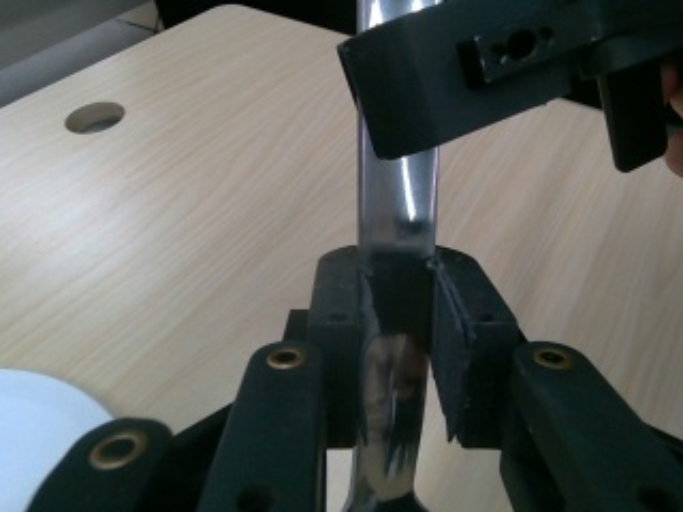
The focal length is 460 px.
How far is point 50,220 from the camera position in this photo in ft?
1.070

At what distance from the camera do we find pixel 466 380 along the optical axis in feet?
0.245

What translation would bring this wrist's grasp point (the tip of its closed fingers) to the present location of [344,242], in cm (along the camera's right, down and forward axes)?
(-0.9, -1.7, 19.4)

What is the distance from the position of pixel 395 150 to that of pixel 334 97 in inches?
14.61

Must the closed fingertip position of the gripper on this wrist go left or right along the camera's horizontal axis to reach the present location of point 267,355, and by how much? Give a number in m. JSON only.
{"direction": "left", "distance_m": 0.023}

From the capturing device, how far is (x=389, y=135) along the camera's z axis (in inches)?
2.93

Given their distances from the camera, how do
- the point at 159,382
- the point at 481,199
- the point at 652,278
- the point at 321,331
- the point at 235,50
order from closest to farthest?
the point at 321,331, the point at 159,382, the point at 652,278, the point at 481,199, the point at 235,50

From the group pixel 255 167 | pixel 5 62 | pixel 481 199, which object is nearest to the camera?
pixel 481 199

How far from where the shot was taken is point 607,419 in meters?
0.057

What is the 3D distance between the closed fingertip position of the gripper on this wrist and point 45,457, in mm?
194

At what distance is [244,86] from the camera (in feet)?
1.436

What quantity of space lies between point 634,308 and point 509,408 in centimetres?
24.6

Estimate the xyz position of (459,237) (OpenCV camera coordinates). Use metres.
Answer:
(0.079, -0.012, 0.308)

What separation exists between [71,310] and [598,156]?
389 millimetres

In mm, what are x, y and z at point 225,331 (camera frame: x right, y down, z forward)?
(-66, 43, 265)

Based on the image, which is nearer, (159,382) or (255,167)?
(159,382)

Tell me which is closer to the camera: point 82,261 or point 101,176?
point 82,261

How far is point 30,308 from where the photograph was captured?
0.278m

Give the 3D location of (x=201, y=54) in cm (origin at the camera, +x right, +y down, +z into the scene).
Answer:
(-14.4, -20.8, 47.9)

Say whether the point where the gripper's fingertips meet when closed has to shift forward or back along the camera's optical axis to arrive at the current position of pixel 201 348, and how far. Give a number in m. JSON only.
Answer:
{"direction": "forward", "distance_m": 0.145}

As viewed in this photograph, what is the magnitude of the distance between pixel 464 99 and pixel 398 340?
4.5 cm

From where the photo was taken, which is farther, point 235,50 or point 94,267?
point 235,50

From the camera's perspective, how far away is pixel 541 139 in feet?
1.238

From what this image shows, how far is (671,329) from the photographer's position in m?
0.260

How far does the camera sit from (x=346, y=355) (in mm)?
74

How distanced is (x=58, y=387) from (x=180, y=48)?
0.384m

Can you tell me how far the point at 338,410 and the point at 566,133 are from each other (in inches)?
15.06
